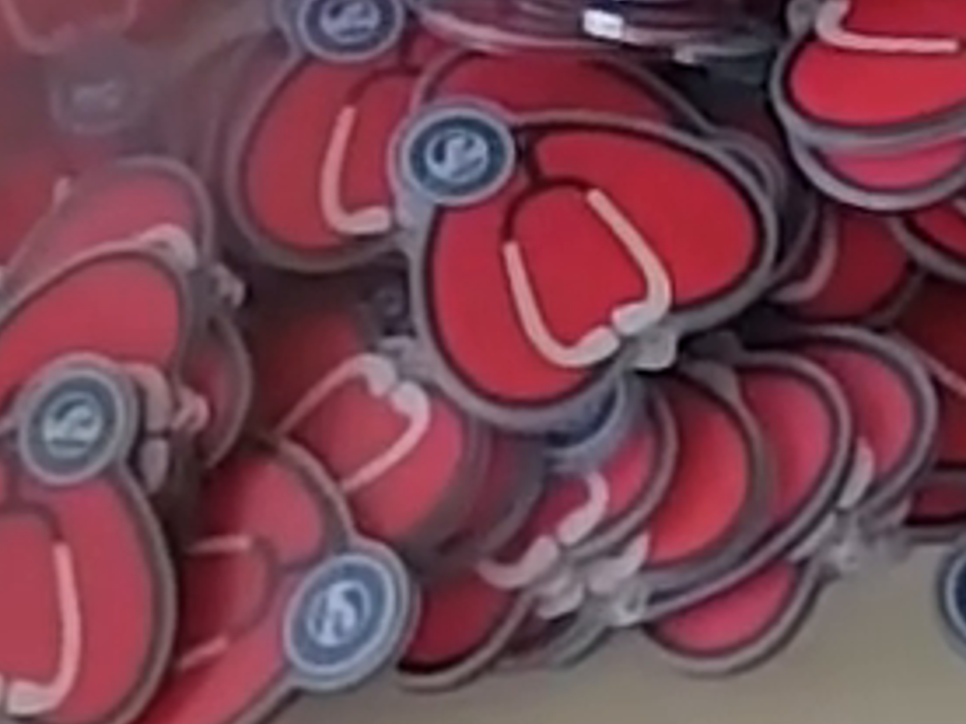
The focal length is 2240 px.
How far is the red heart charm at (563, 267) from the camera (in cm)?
32.3
